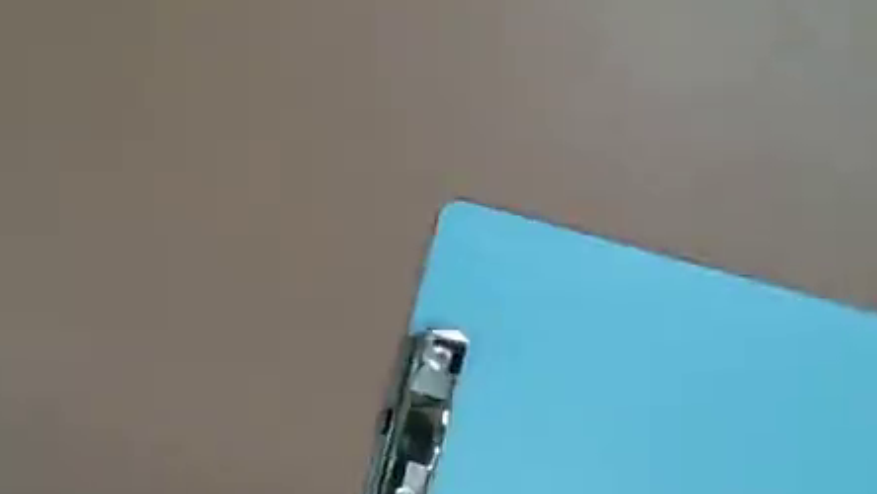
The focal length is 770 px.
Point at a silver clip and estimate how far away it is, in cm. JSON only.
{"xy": [413, 419], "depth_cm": 37.1}
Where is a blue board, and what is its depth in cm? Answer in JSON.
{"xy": [755, 459], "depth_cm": 37.9}
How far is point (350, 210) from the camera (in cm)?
36.7
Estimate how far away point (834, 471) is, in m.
0.38
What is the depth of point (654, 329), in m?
0.38
